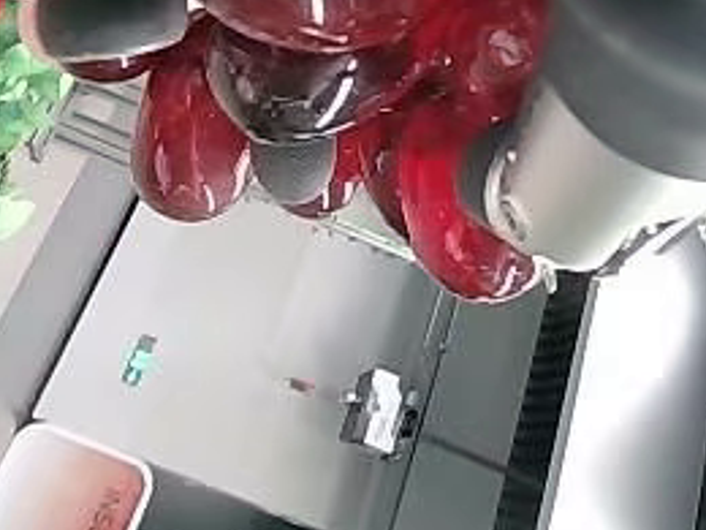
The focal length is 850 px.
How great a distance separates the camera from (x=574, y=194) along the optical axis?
0.298 ft

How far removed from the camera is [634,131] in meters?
0.08

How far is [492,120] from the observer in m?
0.12

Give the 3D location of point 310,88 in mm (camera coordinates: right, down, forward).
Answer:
(-6, -25, 117)

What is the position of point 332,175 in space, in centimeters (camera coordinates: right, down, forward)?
(-0.4, -1.6, 14.4)

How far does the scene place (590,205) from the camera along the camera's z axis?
3.59 inches

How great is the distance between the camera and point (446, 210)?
0.13m

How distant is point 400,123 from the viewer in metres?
0.13

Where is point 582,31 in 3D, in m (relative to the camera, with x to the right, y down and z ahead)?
(0.020, -0.021, 0.072)

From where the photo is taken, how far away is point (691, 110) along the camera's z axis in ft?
0.23

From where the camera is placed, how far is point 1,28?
75.7 cm

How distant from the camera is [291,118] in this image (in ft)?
0.39
